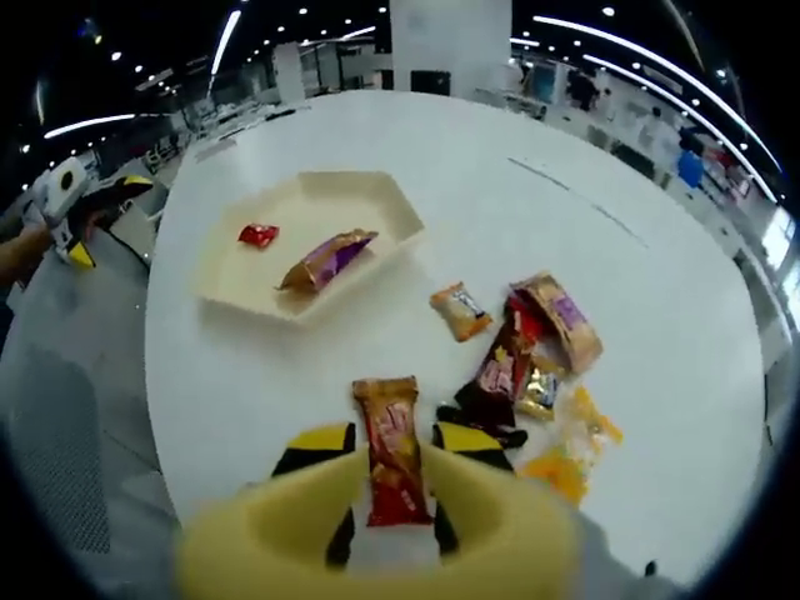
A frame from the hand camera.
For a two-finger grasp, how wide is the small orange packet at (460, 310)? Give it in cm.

2.4 centimetres

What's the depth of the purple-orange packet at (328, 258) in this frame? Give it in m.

0.186 metres or so.

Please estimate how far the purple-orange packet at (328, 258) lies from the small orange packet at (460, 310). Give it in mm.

101 millimetres or so.

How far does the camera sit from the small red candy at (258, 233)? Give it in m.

Around 0.229 metres.

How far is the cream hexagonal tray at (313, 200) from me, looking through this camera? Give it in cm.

About 27.8 centimetres from the camera.

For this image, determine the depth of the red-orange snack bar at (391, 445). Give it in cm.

Maybe 11.8 centimetres.

